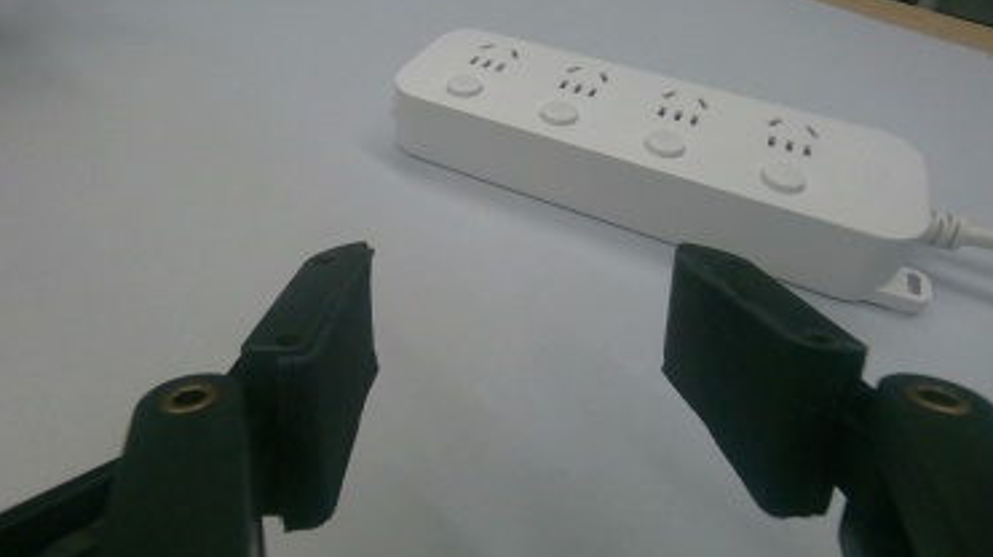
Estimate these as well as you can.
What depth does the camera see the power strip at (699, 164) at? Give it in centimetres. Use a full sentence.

The estimated depth of the power strip at (699, 164) from the camera is 20.7 centimetres.

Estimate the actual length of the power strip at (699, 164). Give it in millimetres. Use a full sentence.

At its longest, the power strip at (699, 164) measures roughly 191 millimetres.

